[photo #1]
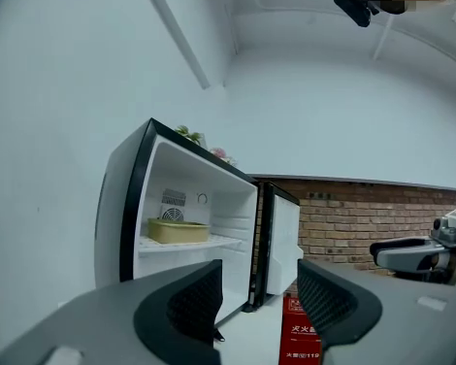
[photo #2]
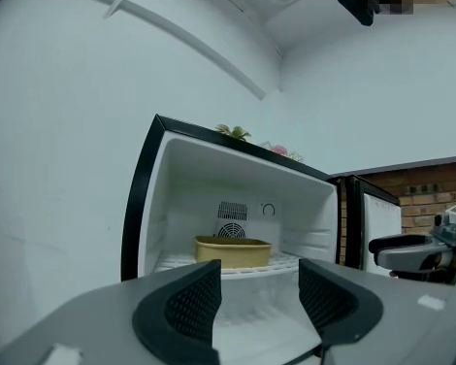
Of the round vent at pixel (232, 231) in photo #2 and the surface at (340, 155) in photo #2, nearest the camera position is the round vent at pixel (232, 231) in photo #2.
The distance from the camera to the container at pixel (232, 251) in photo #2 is 259 millimeters.
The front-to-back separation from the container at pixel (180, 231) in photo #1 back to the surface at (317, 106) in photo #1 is 638 millimeters.
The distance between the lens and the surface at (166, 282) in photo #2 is 70 millimeters.
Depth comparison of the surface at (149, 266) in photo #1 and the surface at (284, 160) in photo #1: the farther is the surface at (284, 160) in photo #1.
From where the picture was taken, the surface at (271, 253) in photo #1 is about 461 millimeters away.
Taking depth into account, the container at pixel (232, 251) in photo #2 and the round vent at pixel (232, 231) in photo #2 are 134 millimeters apart.
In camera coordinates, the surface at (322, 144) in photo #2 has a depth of 783 millimeters.
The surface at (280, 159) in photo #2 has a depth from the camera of 251 millimeters.
